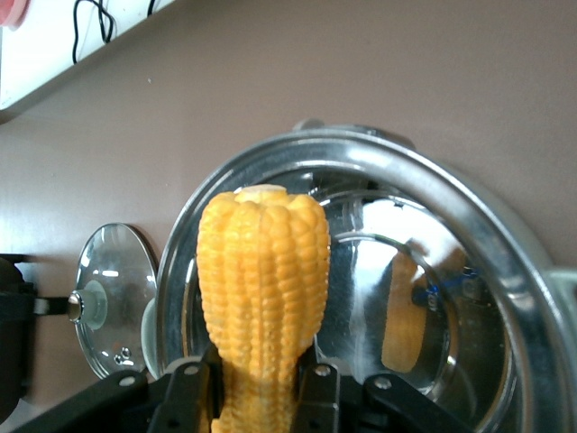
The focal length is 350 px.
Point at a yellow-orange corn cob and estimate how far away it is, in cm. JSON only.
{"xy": [263, 236], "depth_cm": 11.1}
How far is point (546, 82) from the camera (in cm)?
23.7
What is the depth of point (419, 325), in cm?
25.8
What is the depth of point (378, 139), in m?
0.167
